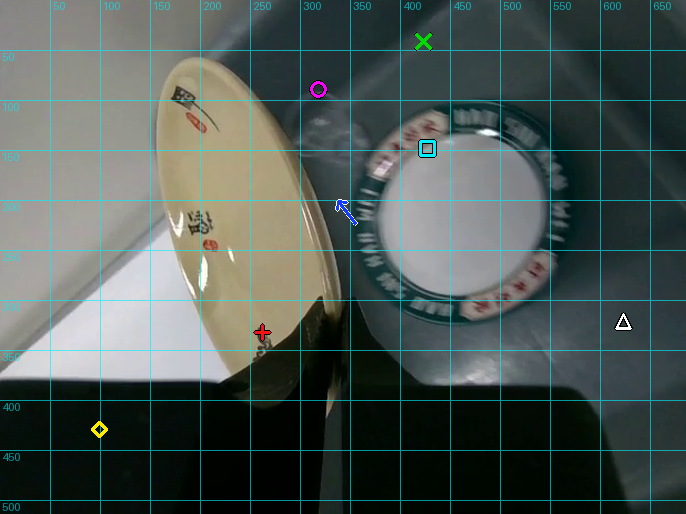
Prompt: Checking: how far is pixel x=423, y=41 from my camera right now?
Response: 43.5 cm

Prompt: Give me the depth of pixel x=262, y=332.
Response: 21.2 cm

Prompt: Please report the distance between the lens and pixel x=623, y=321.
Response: 33.3 cm

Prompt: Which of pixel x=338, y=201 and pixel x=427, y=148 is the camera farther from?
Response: Pixel x=338, y=201

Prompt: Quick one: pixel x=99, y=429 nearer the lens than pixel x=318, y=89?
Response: Yes

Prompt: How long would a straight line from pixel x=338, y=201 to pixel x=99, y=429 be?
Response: 44.5 cm

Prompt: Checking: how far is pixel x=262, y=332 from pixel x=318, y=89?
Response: 32.3 cm

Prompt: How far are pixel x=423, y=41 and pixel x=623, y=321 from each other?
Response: 31.9 cm

